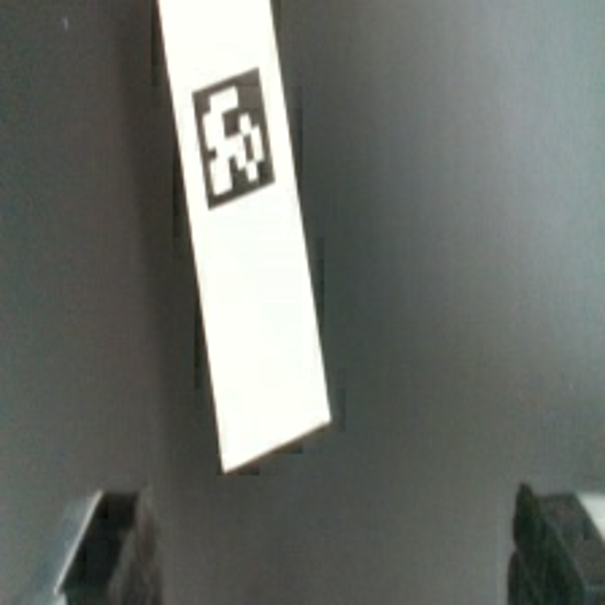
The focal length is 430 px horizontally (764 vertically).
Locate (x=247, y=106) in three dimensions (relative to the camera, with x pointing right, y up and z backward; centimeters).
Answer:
(-1.7, 3.1, -12.2)

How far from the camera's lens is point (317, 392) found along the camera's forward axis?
11.8 cm

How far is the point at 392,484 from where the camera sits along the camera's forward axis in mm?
148

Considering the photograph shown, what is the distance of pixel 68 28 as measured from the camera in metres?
0.15

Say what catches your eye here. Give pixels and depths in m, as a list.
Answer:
- loose leg (257, 230): 0.120 m

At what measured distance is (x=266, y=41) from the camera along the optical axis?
12.3 centimetres

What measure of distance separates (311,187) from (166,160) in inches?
2.03

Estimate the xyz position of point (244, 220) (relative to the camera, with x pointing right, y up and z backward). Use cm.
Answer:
(-1.8, 1.2, -12.0)

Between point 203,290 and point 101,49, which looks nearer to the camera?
point 203,290

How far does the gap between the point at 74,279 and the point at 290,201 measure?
0.08 metres

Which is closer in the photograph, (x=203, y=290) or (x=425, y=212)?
(x=203, y=290)

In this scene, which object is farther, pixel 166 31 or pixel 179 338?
pixel 179 338

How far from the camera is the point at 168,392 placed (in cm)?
14.6

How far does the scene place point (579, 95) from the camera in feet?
0.52

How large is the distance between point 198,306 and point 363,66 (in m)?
0.08

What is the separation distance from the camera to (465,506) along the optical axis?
0.15 meters

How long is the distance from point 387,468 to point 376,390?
1.6 cm

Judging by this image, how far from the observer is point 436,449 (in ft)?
0.49
